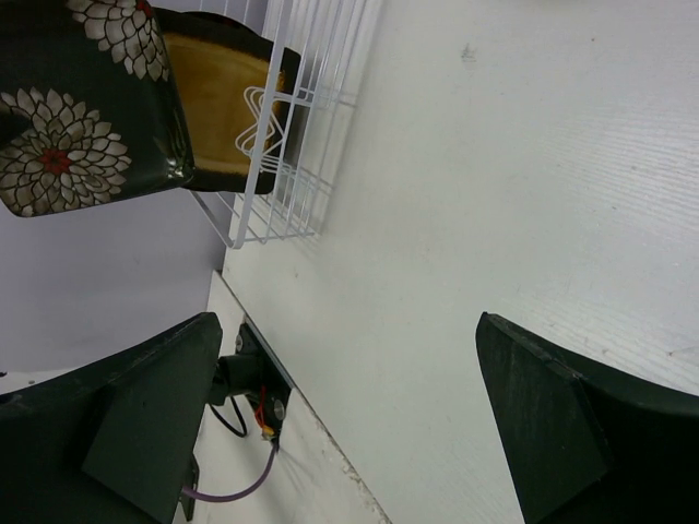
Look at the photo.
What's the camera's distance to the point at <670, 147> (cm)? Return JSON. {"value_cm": 24.1}
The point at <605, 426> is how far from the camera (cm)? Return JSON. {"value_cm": 7.3}
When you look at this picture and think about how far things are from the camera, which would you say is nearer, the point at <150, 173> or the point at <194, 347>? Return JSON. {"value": "point at <194, 347>"}
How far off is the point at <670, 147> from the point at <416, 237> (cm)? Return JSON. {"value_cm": 20.9}
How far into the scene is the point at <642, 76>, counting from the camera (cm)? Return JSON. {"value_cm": 25.3}
